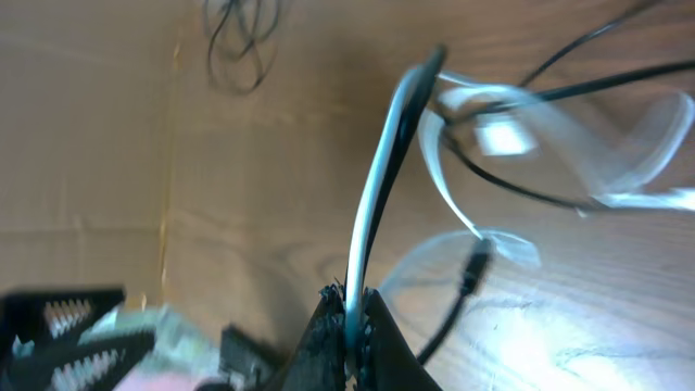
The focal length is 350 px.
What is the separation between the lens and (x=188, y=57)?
0.84 meters

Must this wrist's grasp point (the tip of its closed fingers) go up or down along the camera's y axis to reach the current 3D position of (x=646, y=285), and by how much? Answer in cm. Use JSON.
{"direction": "down", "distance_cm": 3.3}

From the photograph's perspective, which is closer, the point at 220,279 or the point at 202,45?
the point at 220,279

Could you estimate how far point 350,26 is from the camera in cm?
47.7

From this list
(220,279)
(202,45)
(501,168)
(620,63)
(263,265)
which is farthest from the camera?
(202,45)

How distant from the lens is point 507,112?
33.2 cm

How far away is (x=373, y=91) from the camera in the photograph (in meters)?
0.45

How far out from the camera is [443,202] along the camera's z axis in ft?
1.24

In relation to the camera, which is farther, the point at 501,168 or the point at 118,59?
the point at 118,59

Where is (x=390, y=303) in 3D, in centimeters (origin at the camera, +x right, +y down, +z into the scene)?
(5.5, 13.1, 42.2)

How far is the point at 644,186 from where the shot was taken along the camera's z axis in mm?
263

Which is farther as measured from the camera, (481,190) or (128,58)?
(128,58)

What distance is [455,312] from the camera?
14.34 inches

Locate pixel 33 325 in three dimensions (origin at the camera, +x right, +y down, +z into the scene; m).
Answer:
(-0.252, 0.106, 0.282)

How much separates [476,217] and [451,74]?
0.15 meters

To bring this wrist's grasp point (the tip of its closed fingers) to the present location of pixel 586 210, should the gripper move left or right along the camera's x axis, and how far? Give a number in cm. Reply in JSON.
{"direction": "right", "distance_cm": 20.0}

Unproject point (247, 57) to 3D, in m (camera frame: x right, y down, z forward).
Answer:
(-0.182, -0.256, 0.658)

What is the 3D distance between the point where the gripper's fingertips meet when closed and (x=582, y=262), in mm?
278

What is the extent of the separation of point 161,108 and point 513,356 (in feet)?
2.99

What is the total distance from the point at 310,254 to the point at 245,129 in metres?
0.28

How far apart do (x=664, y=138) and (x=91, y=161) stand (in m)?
0.99

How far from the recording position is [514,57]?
0.33 meters

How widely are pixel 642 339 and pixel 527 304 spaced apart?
0.08m

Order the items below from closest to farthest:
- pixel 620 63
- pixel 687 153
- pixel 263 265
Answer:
pixel 687 153, pixel 620 63, pixel 263 265

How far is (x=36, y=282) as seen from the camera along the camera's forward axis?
2.576 ft

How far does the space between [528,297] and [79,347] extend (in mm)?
347

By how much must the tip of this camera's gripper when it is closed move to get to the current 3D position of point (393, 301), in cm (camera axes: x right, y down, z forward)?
(5.9, 9.3, 32.3)
